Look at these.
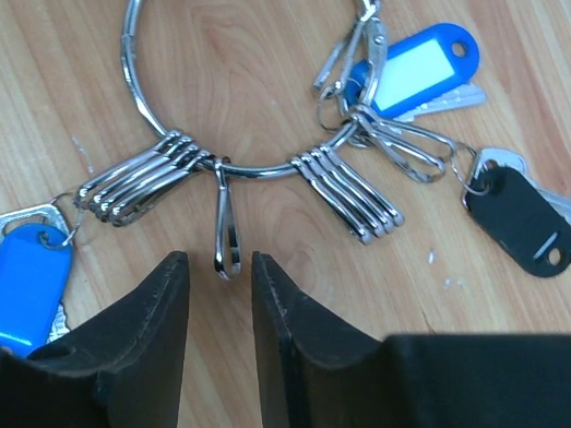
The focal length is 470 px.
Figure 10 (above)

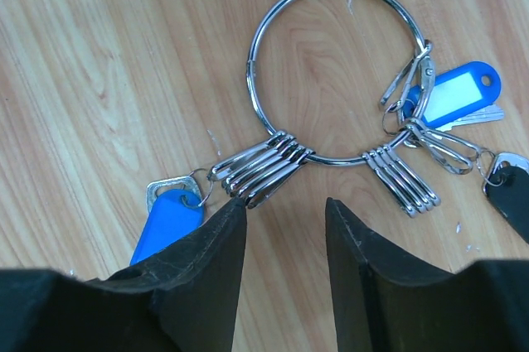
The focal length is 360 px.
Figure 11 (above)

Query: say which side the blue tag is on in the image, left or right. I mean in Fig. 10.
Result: left
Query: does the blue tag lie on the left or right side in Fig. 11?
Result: right
